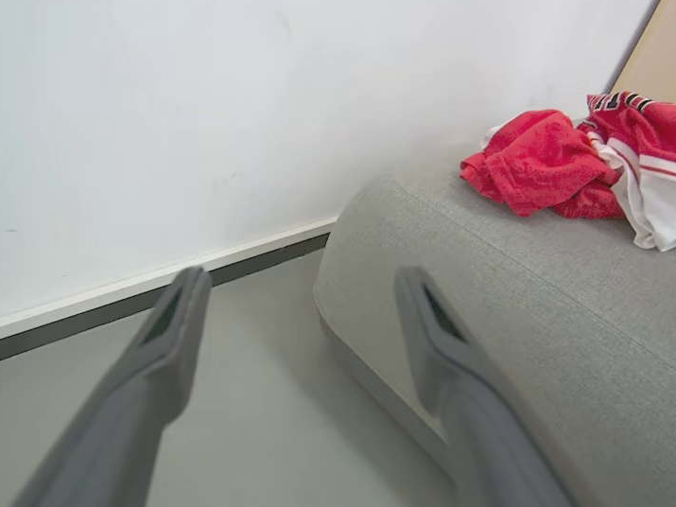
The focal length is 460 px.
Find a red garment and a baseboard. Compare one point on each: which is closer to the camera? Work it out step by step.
Red garment: pixel (539, 168), depth ~ 44.4 cm
Baseboard: pixel (106, 303), depth ~ 64.8 cm
Comparison: 44.4 < 64.8
Closer: red garment
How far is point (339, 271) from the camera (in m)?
0.59
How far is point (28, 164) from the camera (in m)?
0.49
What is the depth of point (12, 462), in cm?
50.1
